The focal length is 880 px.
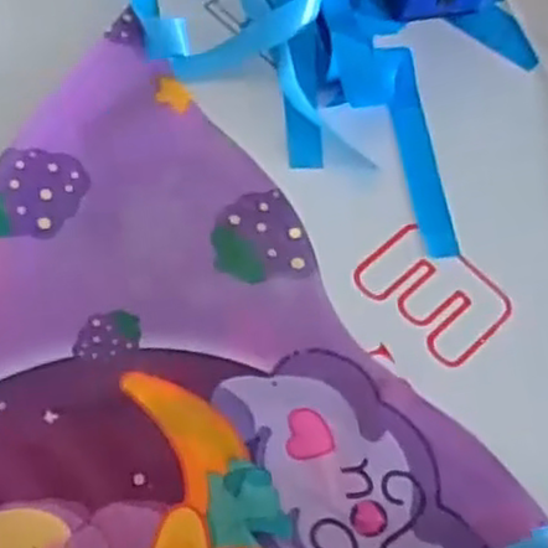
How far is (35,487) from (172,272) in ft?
0.528

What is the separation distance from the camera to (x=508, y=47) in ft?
2.291

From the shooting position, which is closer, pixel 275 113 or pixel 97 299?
pixel 97 299

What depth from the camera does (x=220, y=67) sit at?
2.126 ft

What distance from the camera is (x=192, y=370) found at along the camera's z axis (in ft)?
1.763

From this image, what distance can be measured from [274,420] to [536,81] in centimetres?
33.2

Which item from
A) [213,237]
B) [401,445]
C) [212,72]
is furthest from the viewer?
[212,72]

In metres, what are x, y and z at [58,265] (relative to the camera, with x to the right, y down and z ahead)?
(-0.138, -0.005, 0.559)

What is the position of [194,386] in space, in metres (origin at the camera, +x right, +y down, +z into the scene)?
(-0.049, 0.068, 0.533)

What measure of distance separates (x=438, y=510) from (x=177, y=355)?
179mm

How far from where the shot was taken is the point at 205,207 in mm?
597

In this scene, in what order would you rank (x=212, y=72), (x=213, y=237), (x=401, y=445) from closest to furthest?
(x=401, y=445) < (x=213, y=237) < (x=212, y=72)

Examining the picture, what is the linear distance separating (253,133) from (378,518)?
281 millimetres

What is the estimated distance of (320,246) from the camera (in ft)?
1.935

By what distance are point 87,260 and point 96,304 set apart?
1.27 inches

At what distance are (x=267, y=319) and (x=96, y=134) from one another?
0.177 metres

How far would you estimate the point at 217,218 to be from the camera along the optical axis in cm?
59.3

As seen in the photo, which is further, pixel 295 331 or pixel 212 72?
pixel 212 72

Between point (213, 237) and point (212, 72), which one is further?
point (212, 72)

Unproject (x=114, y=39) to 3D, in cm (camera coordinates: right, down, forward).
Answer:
(-11.6, -17.0, 64.3)

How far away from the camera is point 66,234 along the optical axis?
1.874 ft

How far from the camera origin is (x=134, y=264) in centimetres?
56.8

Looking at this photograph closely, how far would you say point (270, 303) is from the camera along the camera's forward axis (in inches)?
22.21
